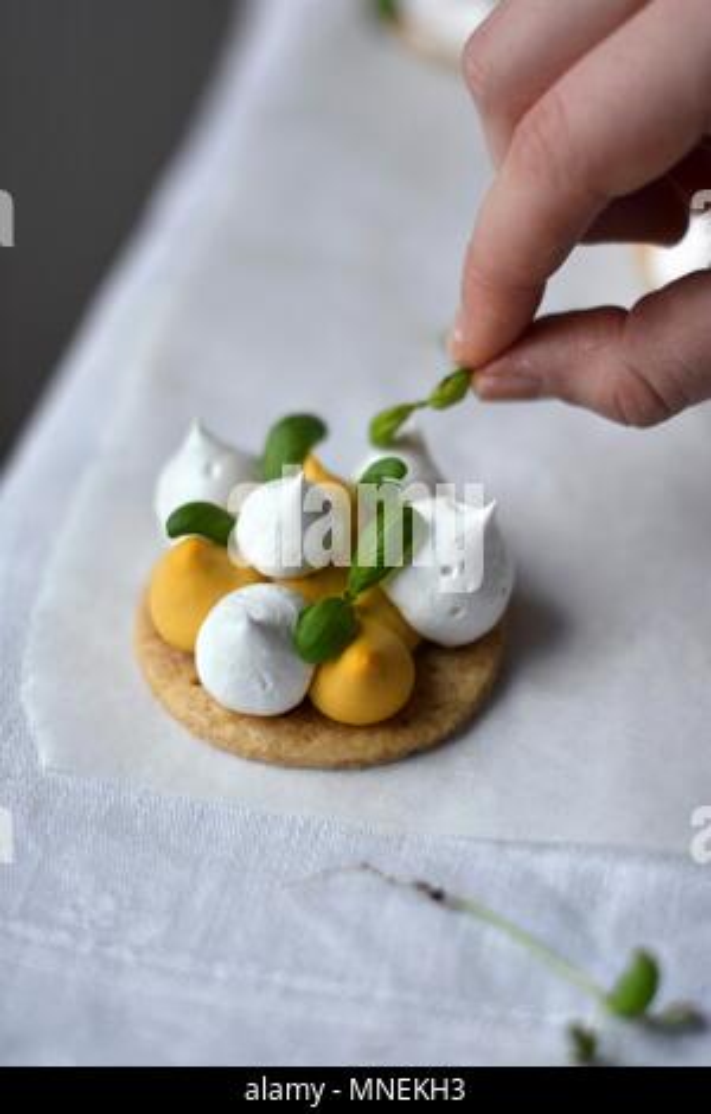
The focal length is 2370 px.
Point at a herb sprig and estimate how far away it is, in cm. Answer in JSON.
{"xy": [363, 570], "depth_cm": 40.5}
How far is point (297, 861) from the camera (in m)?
0.39
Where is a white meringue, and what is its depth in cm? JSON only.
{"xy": [453, 574], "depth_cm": 41.0}
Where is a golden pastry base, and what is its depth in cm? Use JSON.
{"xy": [311, 728], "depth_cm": 40.6}
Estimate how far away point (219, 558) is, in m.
0.41
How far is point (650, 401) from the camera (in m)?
0.42
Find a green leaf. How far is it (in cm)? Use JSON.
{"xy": [382, 546], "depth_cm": 40.6}
